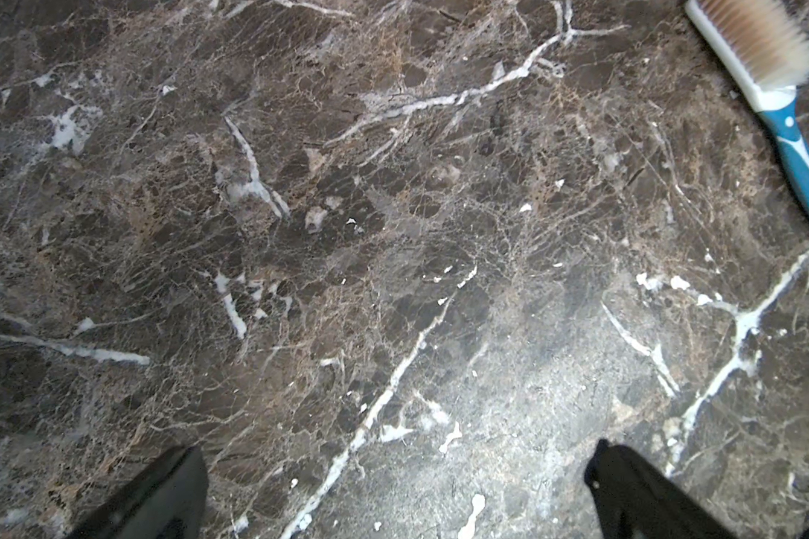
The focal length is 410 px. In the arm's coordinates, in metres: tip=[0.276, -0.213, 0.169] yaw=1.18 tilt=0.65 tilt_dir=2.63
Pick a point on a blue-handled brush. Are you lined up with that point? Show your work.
Blue-handled brush: at (768, 70)
Where the gripper would land, going straight down: (376, 369)
Gap right in the image: about 0.256 m
Gap up in the image: about 0.176 m
Image right, in the arm's axes = (cos(yaw), sin(yaw)) = (cos(1.18), sin(1.18)) = (0.381, 0.925)
Image up, in the arm's axes = (-sin(yaw), cos(yaw)) = (-0.925, 0.381)
Move = gap right * image right + gap up * image up = 0.256 * (0.381, 0.925) + 0.176 * (-0.925, 0.381) = (-0.065, 0.304) m
Goal = tip + move = (0.276, -0.213) + (-0.065, 0.304) = (0.211, 0.091) m
Length of the move = sqrt((-0.065)^2 + 0.304^2) = 0.311 m
Lined up (within 0.02 m)? 0.311 >= 0.02, so no
